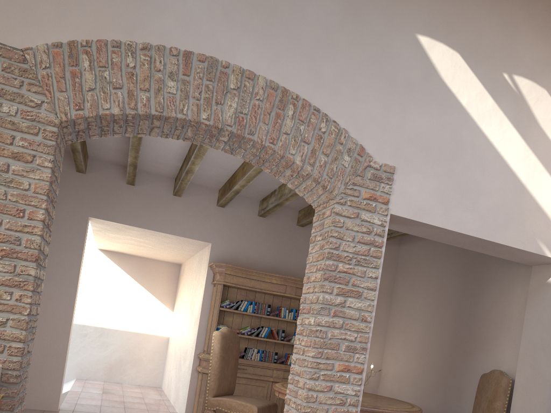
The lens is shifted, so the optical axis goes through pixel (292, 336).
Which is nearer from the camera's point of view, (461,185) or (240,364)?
(461,185)

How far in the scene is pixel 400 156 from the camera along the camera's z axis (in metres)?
3.58

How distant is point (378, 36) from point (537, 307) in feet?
8.72

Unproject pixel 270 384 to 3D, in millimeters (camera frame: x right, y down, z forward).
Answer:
(-268, 589, 6047)

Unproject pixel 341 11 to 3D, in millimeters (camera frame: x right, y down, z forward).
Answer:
(341, -2251, 3369)

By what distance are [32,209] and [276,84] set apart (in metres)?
1.73

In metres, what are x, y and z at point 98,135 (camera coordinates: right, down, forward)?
(-1.26, -1.31, 3.18)

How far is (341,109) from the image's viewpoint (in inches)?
134

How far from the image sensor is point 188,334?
6.69m

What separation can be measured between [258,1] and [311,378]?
251 cm

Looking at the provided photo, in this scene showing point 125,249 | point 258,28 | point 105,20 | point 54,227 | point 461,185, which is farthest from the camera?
point 125,249

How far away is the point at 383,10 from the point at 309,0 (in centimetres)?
57

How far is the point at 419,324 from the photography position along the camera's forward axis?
6249 millimetres

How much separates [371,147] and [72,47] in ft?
6.48

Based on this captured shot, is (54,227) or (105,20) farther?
(54,227)

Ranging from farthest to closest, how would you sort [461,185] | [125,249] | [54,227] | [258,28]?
[125,249]
[54,227]
[461,185]
[258,28]

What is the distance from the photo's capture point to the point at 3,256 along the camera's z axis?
273cm

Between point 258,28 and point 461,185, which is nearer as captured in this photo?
point 258,28

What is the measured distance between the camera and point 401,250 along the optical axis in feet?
22.7

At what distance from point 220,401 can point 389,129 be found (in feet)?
9.27

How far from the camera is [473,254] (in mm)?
5480

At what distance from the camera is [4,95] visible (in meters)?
2.69

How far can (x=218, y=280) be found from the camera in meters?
5.80
